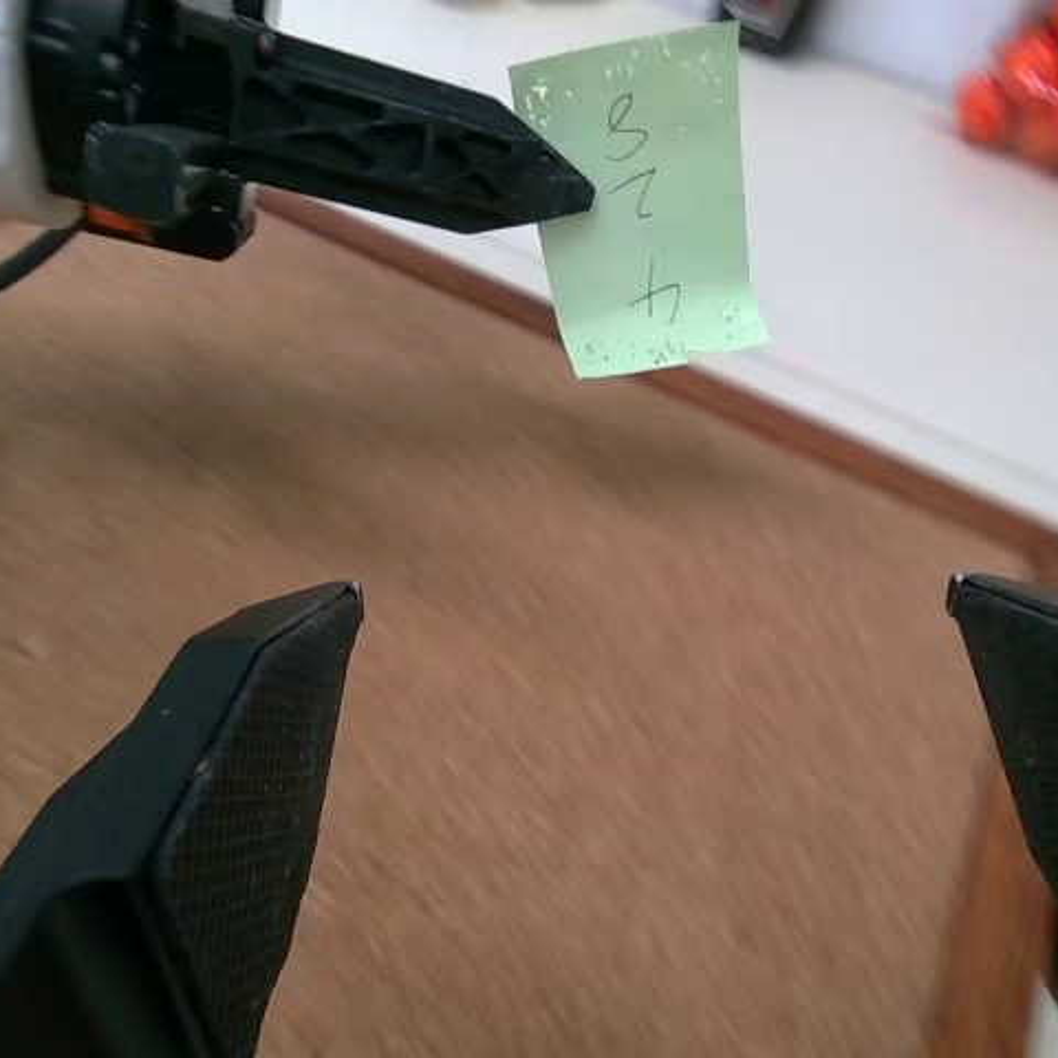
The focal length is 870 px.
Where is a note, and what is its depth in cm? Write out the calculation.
Pixel: (646, 197)
Endpoints: (621, 42), (679, 365)
Apparent size = √((679 − 621)² + (365 − 42)²) = 328 px
Real size ≈ 7.8 cm
Depth = focal length × real size / apparent size = 870 × 7.8 / 328 = 20.7 cm
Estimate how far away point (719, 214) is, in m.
0.216
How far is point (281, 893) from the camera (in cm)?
7.5
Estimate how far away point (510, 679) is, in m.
0.216
